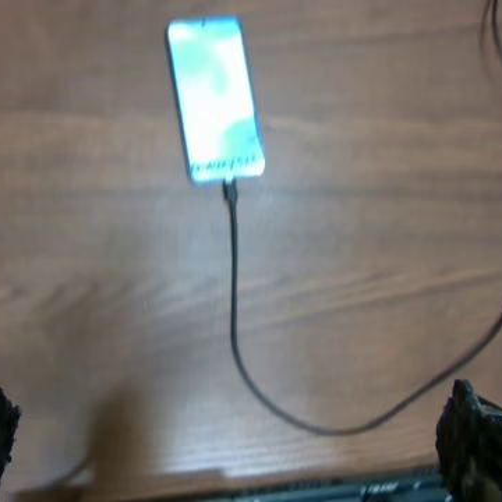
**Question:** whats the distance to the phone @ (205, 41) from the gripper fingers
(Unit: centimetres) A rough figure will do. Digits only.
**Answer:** 43

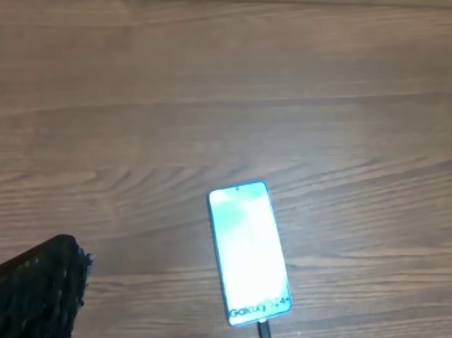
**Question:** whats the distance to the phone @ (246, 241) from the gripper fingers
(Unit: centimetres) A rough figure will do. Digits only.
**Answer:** 44

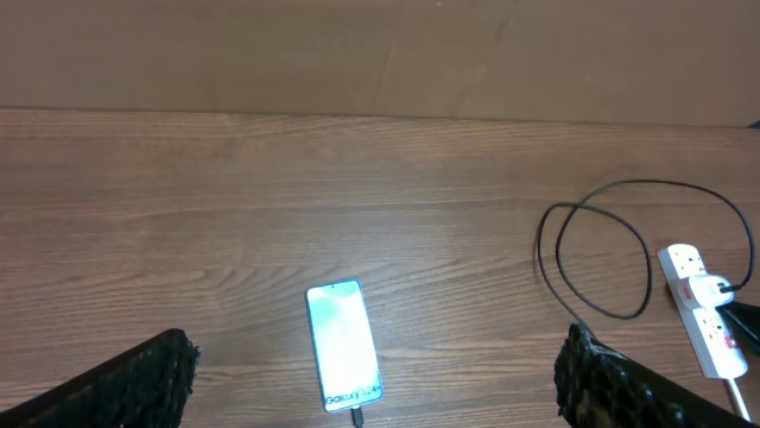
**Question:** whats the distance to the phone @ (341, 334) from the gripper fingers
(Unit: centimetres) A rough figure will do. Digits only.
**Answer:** 44

